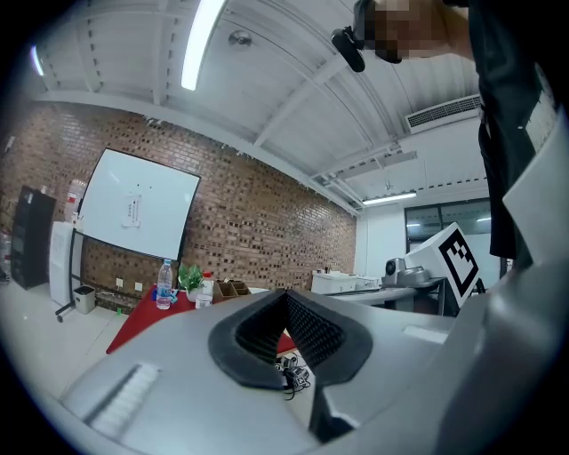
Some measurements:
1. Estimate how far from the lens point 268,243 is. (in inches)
about 80 inches
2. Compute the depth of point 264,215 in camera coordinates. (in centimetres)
about 204 centimetres
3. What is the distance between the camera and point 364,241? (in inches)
about 139 inches
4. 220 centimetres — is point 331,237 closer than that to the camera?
no
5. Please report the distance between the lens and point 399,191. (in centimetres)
about 280 centimetres
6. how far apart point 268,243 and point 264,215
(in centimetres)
about 43 centimetres
